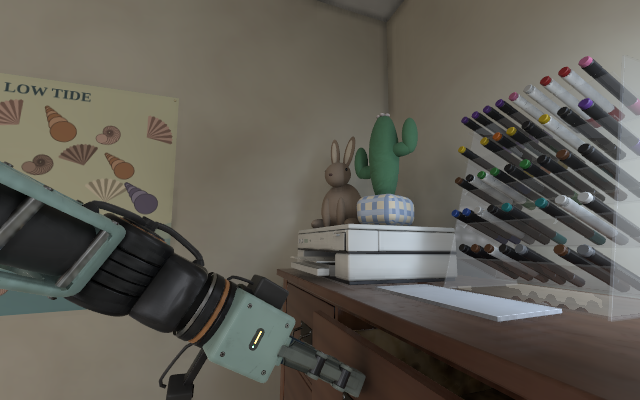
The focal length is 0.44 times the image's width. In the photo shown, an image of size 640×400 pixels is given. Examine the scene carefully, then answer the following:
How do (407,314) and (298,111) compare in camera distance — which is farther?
(298,111)

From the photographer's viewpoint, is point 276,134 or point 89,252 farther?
point 276,134

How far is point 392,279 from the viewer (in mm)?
652

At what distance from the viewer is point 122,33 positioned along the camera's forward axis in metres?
1.001

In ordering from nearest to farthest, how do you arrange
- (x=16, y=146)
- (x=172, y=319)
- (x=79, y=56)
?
(x=172, y=319) < (x=16, y=146) < (x=79, y=56)

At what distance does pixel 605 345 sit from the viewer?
25.9 cm

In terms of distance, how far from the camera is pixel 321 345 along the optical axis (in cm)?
49.3

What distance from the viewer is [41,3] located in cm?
93.0

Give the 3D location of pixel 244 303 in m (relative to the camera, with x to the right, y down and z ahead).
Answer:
(-0.066, 0.090, 0.253)

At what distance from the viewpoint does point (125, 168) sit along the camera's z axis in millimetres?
947

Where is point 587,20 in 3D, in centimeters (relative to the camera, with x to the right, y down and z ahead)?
(57.8, -38.8, 62.7)

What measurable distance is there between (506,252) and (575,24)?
1.883ft

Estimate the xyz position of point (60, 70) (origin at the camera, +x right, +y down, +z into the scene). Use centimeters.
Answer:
(-82.5, -41.2, 92.3)

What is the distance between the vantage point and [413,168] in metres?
1.150

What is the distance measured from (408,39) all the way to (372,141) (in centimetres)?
72.6

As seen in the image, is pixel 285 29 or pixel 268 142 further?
pixel 285 29

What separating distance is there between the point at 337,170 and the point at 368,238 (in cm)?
31.9

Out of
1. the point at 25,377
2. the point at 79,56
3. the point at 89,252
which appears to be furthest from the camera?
the point at 79,56

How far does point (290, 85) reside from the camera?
1.194 m

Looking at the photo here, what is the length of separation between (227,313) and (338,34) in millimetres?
1361

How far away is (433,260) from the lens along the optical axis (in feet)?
2.280

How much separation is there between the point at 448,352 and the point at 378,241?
0.384 m

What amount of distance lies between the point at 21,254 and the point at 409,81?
1.291m
